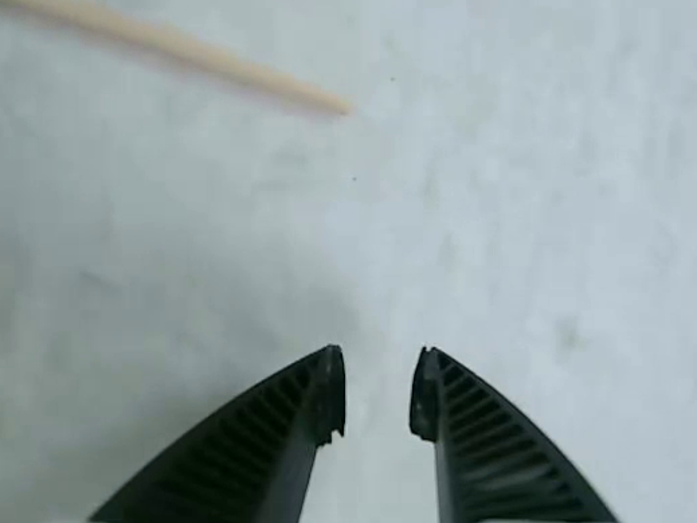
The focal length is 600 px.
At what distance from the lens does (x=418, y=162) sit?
17.7 cm

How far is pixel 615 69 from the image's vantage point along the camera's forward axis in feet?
0.66

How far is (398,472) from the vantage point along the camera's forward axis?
0.18 m

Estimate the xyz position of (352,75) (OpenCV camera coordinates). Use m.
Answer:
(0.001, -0.052, 0.170)

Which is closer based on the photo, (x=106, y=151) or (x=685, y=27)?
(x=106, y=151)

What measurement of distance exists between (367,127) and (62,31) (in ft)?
0.26

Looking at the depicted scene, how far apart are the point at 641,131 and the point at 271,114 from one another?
12.7 cm

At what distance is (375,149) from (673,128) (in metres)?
0.11

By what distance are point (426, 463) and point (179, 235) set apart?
96mm

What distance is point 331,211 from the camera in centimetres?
16.6

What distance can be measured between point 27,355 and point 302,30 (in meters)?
0.11

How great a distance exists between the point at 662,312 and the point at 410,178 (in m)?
0.10

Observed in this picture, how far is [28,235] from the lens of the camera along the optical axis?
14.6 cm

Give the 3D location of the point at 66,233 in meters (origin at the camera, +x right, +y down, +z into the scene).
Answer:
(-0.067, -0.007, 0.148)

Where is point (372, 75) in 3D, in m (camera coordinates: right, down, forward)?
(0.007, -0.053, 0.172)

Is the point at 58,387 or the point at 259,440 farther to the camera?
the point at 58,387

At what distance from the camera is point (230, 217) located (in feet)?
0.52

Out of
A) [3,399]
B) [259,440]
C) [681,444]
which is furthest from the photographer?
[681,444]

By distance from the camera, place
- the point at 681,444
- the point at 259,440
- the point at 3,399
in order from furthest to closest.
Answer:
the point at 681,444
the point at 3,399
the point at 259,440

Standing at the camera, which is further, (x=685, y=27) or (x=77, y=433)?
(x=685, y=27)

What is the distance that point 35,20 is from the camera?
149 mm

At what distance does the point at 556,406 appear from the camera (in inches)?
7.67

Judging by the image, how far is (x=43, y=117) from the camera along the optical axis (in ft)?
0.49
